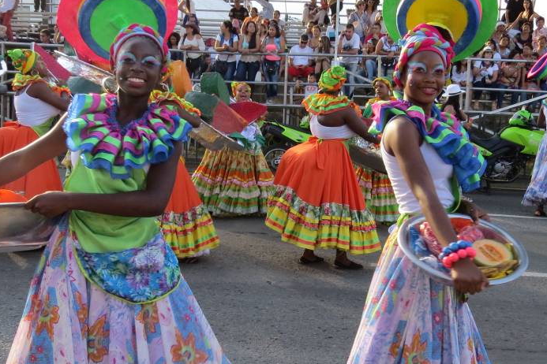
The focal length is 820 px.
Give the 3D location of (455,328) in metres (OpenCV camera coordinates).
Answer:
(0.68, 0.55, 3.00)

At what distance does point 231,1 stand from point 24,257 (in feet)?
44.5

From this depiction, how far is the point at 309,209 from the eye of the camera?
763 centimetres

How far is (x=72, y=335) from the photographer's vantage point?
9.34ft

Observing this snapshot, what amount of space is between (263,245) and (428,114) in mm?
5414

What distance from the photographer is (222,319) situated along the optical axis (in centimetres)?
573

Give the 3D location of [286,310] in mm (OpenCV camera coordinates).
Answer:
(94, 956, 6046)

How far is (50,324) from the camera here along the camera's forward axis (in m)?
2.87

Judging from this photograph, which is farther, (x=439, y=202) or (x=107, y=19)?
(x=107, y=19)

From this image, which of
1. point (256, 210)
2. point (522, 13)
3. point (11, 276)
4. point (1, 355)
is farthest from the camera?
point (522, 13)

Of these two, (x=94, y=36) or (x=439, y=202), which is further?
(x=94, y=36)

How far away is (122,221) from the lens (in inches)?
117

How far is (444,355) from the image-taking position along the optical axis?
118 inches

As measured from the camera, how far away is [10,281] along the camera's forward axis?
21.9 ft

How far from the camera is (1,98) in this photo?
52.0ft

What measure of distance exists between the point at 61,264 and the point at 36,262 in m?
4.55

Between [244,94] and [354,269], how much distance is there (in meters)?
4.15

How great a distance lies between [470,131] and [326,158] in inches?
288

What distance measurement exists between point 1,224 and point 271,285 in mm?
4143

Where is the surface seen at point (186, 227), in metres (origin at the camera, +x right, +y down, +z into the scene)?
(-0.78, 0.41, 7.40)

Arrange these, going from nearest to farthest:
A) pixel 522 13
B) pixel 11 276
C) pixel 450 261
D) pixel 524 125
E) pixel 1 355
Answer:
pixel 450 261
pixel 1 355
pixel 11 276
pixel 524 125
pixel 522 13

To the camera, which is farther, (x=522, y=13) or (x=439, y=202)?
(x=522, y=13)

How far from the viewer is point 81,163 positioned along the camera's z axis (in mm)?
3028
